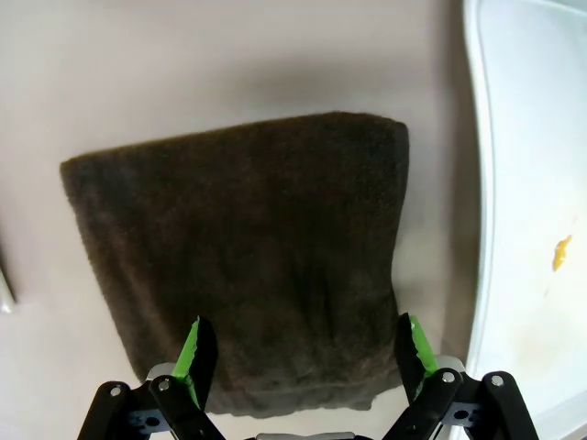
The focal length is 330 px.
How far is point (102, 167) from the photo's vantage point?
0.463 feet

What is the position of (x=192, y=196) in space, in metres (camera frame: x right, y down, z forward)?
(-0.046, -0.013, 0.146)

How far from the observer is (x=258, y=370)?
173 millimetres

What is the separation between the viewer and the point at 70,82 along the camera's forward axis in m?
0.132

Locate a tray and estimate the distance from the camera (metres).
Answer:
(523,183), 0.145 metres

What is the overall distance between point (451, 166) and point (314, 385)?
0.451 feet

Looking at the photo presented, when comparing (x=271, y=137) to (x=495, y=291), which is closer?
(x=271, y=137)

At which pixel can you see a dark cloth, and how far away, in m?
(249, 247), 0.153 m

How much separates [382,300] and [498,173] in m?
0.087

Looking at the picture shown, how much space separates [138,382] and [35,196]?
0.441ft

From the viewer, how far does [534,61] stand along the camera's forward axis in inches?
4.94

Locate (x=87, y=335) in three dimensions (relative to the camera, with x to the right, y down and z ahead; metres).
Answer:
(-0.131, 0.070, 0.178)

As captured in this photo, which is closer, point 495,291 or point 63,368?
point 495,291

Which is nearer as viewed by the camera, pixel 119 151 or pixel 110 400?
pixel 110 400

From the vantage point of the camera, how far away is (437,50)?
129 mm

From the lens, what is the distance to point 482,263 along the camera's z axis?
15.3 centimetres

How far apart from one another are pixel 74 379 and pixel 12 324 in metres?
0.065

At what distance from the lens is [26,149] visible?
5.57 inches

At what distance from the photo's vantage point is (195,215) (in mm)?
149
